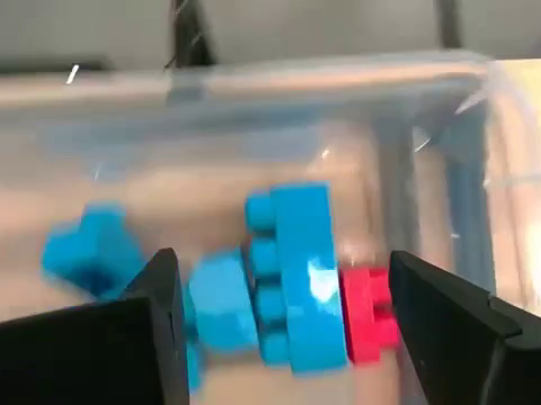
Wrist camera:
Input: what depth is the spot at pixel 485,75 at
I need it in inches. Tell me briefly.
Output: 10.6 inches from the camera.
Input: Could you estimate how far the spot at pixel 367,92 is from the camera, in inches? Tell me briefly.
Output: Looks like 10.6 inches.
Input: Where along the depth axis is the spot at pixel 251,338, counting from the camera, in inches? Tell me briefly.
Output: Approximately 9.5 inches.
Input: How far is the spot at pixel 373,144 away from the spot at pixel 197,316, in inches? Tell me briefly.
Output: Somewhere around 7.1 inches.
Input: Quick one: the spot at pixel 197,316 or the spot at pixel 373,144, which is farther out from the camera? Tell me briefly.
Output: Farther: the spot at pixel 373,144
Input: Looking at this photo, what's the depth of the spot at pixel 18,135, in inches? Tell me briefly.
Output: That's 10.9 inches.
